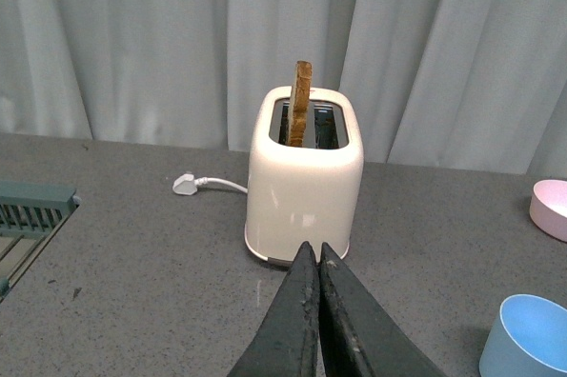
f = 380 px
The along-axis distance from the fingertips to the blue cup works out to 4.5 inches.
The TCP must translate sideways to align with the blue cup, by 7.8 inches to the right.
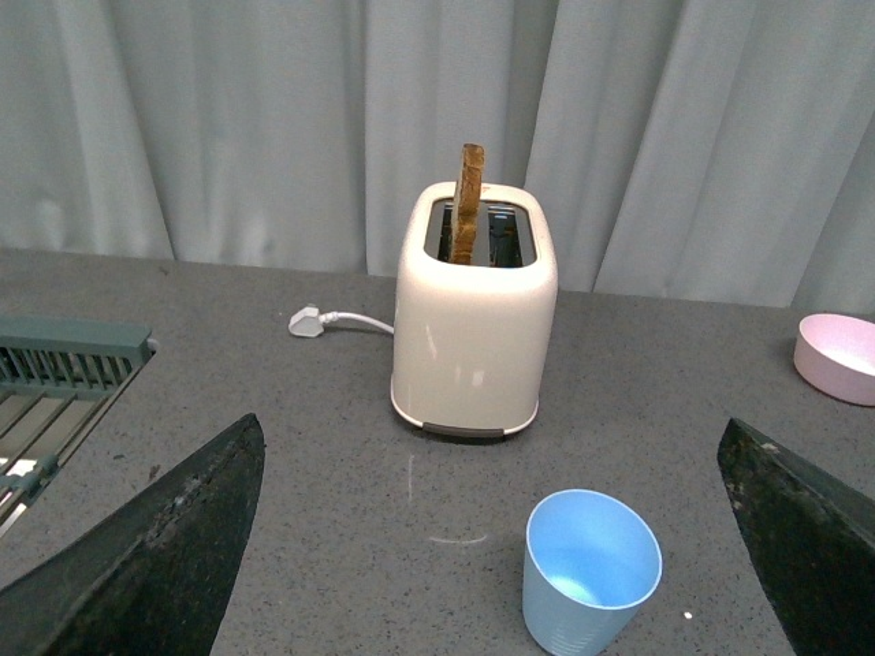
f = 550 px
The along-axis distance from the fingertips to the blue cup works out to 6.2 inches.
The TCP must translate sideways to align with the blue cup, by 3.7 inches to the right.
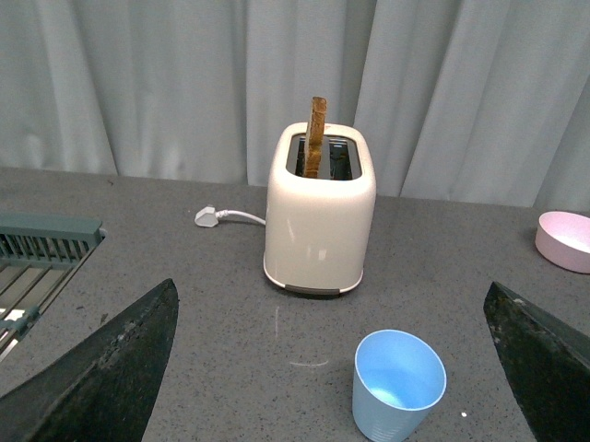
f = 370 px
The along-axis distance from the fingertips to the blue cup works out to 6.2 inches.
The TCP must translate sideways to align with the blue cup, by 3.7 inches to the right.
